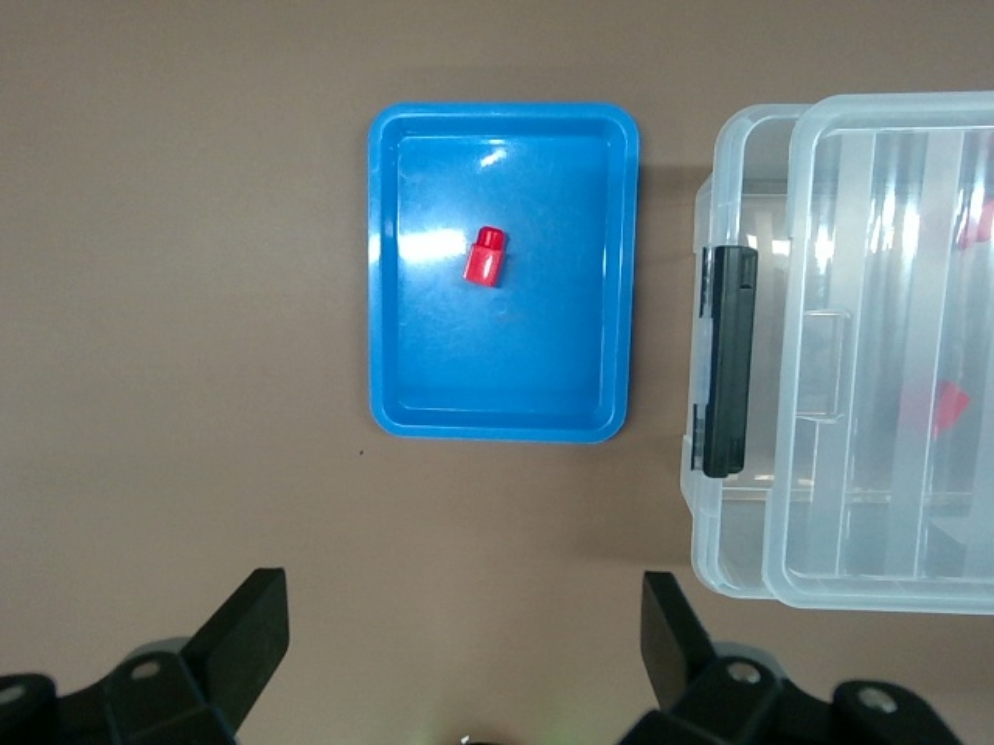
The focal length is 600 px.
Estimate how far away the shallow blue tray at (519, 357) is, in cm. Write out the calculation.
Physical size ≈ 33.0 cm
Edges: (503, 104), (503, 438)
Size in pixels = 438 - 104 = 334 px
Distance from the camera = focal length · physical size / size in pixels = 600 · 33.0 / 334 = 59.3 cm
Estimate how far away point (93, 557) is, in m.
0.694
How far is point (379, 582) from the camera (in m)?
0.682
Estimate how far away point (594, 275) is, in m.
0.621
